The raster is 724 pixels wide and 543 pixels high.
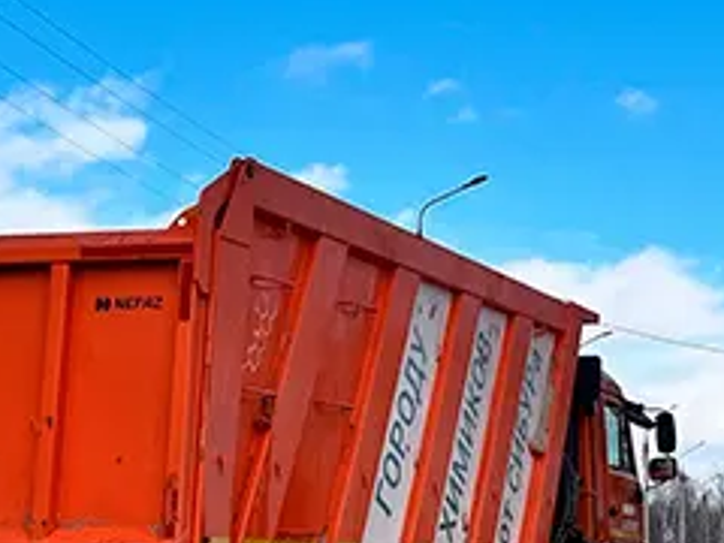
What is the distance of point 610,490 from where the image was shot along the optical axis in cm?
1055

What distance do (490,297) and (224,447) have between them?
2.91 m

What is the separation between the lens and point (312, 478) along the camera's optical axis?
664cm

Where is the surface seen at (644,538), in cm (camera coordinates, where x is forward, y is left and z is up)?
(1139, -237, -227)

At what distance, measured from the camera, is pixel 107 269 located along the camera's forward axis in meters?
6.19

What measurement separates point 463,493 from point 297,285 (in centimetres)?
211

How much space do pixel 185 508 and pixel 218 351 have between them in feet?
2.18

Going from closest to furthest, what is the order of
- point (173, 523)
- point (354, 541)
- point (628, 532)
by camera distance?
point (173, 523)
point (354, 541)
point (628, 532)

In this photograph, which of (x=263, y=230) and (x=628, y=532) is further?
(x=628, y=532)

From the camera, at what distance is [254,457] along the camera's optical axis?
6.23 metres

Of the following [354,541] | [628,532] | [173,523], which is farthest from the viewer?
[628,532]

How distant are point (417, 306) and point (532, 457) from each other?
6.25ft

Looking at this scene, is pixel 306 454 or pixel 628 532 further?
pixel 628 532

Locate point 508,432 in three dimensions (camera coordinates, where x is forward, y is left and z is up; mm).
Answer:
(8662, -918, -1020)

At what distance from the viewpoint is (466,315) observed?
26.8ft

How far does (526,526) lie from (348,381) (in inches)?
97.5

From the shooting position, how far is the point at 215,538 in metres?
5.86

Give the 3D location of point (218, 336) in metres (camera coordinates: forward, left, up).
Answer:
(5.92, 0.57, -0.28)

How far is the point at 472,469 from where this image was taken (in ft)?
27.0

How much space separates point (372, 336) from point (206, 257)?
4.96ft

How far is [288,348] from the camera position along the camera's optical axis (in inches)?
256

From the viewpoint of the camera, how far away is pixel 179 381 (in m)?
5.88
